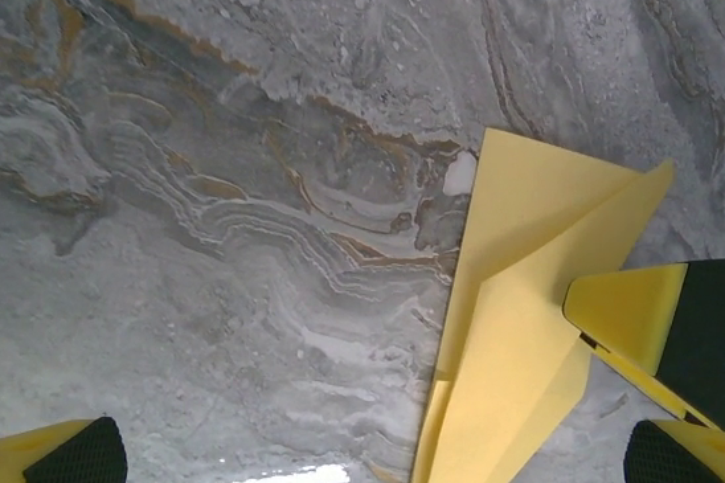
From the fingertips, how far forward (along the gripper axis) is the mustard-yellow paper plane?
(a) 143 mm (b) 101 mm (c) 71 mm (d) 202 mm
a
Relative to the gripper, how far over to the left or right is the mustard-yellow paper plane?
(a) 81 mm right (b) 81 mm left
a
